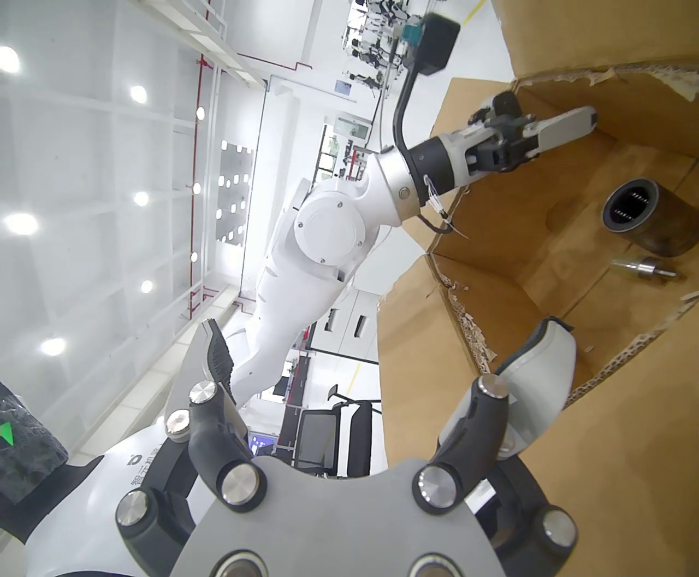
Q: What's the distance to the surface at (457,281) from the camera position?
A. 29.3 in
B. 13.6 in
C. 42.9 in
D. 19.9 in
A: B
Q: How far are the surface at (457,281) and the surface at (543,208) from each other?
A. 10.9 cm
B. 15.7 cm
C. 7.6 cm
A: B
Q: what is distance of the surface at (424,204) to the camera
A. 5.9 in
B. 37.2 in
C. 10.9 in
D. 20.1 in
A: C
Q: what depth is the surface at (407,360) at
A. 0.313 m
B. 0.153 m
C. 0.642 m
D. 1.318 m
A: A
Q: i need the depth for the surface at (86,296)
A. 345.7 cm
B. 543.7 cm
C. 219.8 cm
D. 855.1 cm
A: A
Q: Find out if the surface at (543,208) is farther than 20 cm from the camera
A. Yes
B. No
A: A
